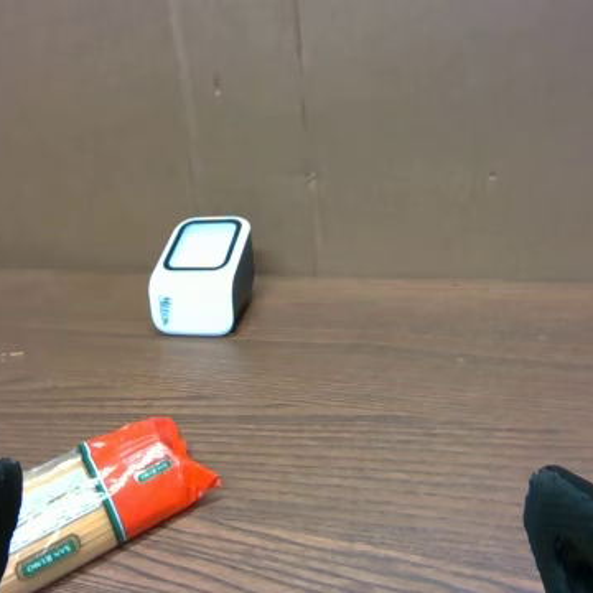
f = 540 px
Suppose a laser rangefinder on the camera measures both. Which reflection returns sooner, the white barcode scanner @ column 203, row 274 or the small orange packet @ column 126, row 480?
the small orange packet
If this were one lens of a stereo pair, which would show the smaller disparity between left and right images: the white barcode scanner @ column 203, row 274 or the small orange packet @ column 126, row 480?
the white barcode scanner
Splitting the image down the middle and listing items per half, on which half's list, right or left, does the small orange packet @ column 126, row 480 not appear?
right
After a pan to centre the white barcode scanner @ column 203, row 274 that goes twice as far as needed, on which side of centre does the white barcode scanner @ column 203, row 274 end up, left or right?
right
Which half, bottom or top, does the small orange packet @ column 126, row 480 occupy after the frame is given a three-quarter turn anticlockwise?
top
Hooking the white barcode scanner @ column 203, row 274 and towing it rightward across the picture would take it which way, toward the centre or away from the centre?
toward the centre
